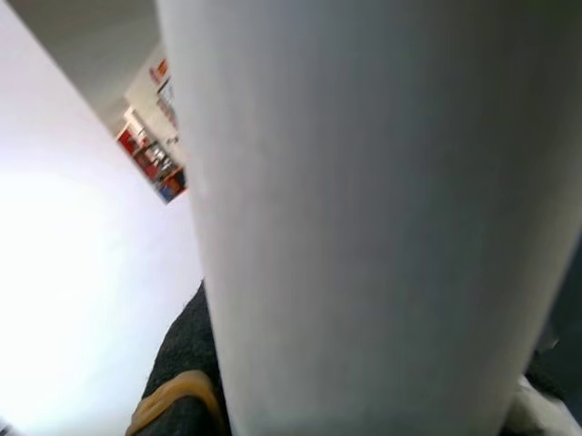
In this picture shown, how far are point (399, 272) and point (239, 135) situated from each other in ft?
0.088

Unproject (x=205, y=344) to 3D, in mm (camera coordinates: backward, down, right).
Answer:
(-67, 24, -16)

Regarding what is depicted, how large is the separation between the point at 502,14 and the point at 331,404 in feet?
0.195

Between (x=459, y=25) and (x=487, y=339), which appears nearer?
(x=459, y=25)

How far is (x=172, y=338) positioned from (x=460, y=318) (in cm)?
5.0

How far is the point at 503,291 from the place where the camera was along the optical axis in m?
0.051

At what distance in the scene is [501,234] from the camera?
0.046 m

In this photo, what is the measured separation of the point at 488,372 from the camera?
0.199ft

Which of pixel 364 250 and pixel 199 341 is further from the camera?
pixel 199 341

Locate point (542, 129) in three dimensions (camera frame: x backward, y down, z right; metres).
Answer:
(-0.042, -0.010, 0.029)

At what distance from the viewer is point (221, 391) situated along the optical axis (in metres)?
0.065

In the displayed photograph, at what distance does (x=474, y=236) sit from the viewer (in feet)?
0.149

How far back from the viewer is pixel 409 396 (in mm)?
60

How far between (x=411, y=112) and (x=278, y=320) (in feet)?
0.114

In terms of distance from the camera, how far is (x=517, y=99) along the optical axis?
40 mm

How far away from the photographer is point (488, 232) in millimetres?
46

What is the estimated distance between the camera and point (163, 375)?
0.064 metres

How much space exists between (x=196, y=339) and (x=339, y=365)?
0.027 metres

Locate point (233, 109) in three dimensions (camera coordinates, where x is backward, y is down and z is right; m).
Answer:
(-0.045, -0.013, -0.007)

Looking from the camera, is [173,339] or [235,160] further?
[173,339]

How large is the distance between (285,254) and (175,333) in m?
0.034
